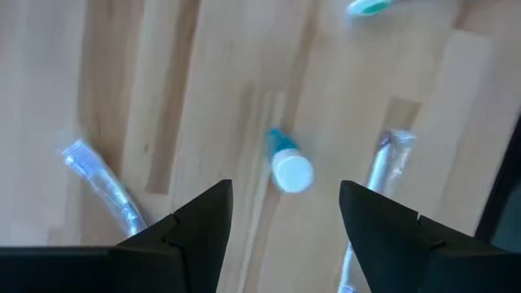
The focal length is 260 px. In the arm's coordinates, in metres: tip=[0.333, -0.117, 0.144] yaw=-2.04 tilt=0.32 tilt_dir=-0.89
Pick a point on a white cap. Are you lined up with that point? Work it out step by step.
White cap: pixel (291, 166)
Spot straight below the gripper: (254, 161)
Gap right in the picture ≈ 0.013 m
Gap up in the picture ≈ 0.005 m
Picture right, in the arm's axes = (cos(yaw), sin(yaw)) = (cos(-2.04), sin(-2.04)) = (-0.452, -0.892)
Picture up, in the arm's axes = (-sin(yaw), cos(yaw)) = (0.892, -0.452)
Move = gap right × picture right + gap up × picture up = 0.013 × (-0.452, -0.892) + 0.005 × (0.892, -0.452) = (-0.001, -0.014) m
Target = tip + move = (0.333, -0.117) + (-0.001, -0.014) = (0.332, -0.131) m
Distance to move = √((-0.001)² + (-0.014)²) = 0.014 m
Lined up (within 0.02 m)? 0.014 < 0.02, so yes
